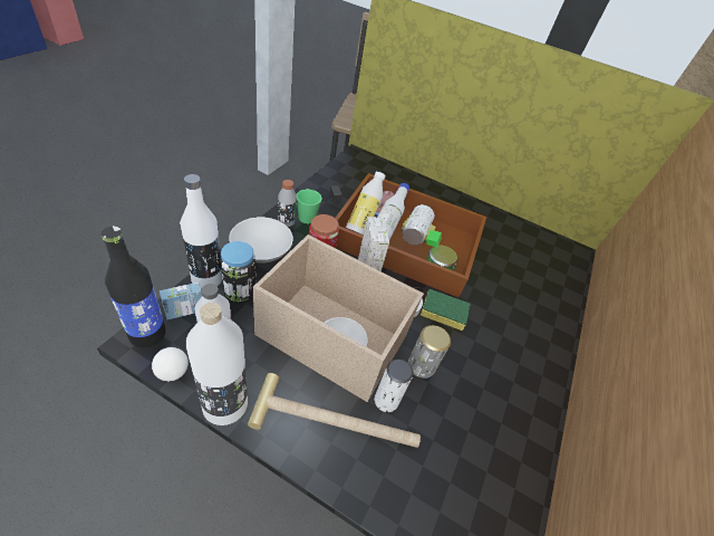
Of the bottle at pixel (287, 203) and pixel (353, 133), is the latter farther from the camera?
Answer: Yep
distance from camera to the box at pixel (374, 242)? Answer in centimetres. Digits only.
Answer: 97.5
Distance between the box at pixel (374, 242) and the can at pixel (418, 225) please
Answer in centimetres. Digits only.
Answer: 25.3
In this image, is the can at pixel (418, 225) over 50 centimetres away from the camera?
Answer: Yep
